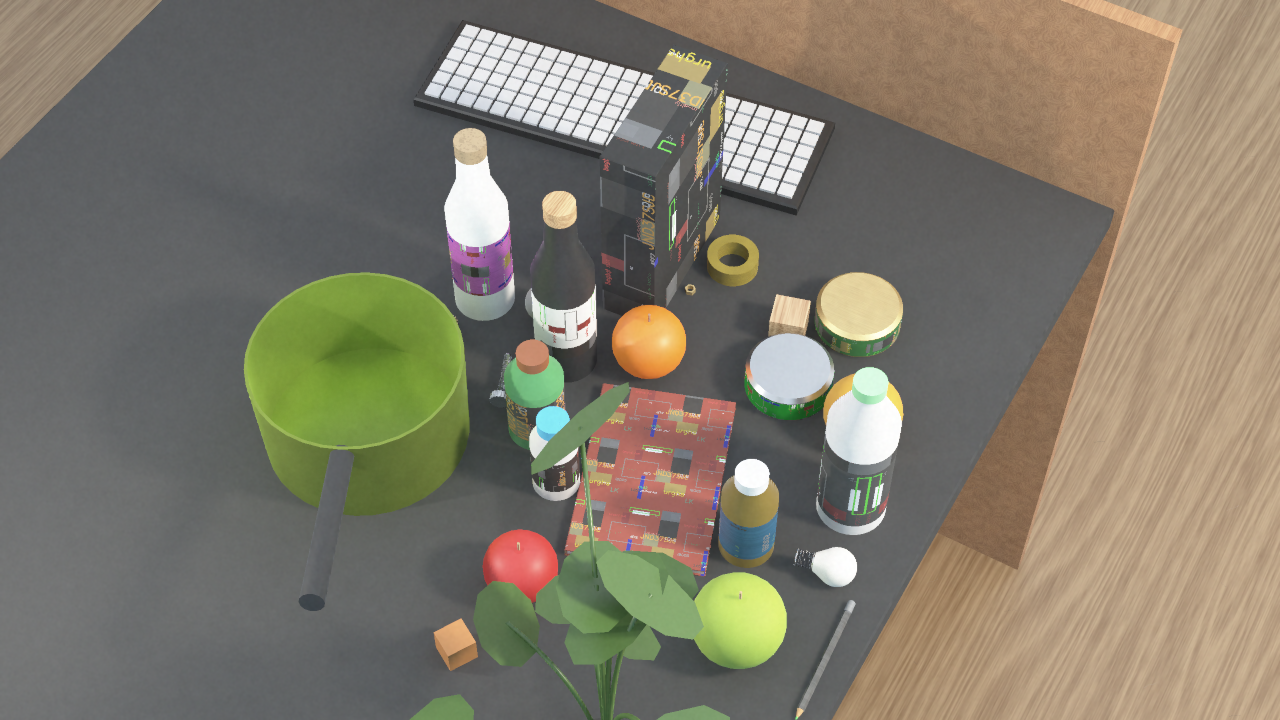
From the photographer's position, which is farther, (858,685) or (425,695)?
(858,685)

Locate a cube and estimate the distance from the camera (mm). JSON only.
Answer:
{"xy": [789, 315], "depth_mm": 1961}

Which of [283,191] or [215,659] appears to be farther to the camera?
[283,191]

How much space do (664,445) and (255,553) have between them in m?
0.392

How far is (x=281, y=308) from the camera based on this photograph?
1872 millimetres

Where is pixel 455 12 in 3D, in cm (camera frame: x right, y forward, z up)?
(-20.7, 225.8, 39.0)

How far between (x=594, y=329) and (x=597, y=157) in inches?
10.84

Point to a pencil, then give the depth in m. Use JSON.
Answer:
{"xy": [825, 658], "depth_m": 1.770}

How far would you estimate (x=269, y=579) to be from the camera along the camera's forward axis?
5.987 ft

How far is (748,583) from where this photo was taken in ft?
5.697

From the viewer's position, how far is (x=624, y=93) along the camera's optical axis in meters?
2.162

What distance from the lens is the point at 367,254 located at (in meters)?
2.050

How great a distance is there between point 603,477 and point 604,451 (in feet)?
0.096

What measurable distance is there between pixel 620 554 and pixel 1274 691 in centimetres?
137.4

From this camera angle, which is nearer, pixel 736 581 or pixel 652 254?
pixel 736 581

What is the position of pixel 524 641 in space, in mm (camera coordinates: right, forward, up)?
(-90, 1572, -220)

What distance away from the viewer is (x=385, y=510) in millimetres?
1863

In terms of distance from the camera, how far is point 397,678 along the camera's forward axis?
1.766m

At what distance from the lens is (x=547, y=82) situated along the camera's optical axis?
217.1 cm
